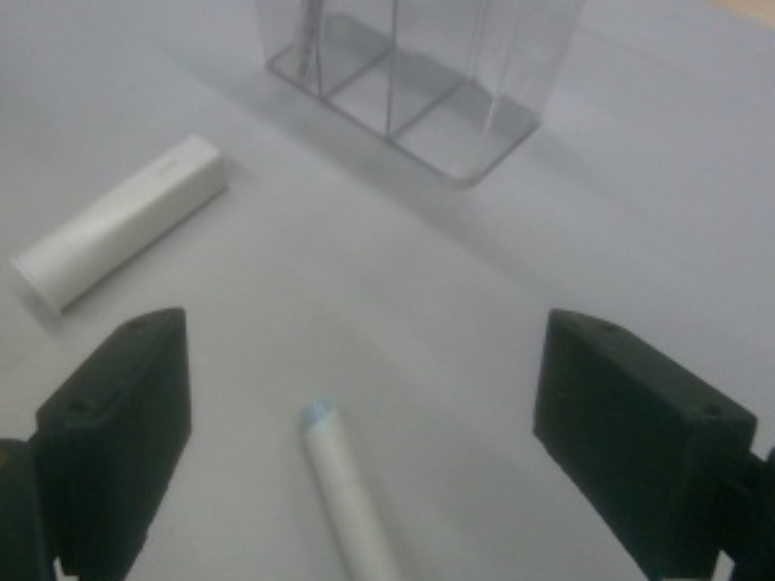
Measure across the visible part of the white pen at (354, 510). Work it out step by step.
Real size: about 1.5 cm
Opposite edges: (327, 521), (372, 503)
Size in the image = sqrt((372 - 327)^2 + (521 - 503)^2) = 48 px
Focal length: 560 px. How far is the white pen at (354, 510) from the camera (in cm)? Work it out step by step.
Distance from the camera = focal length * real size / size in the image = 560 * 1.5 / 48 = 17.5 cm
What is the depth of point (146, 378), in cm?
7.7
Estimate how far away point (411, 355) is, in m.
0.196
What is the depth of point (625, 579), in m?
0.156
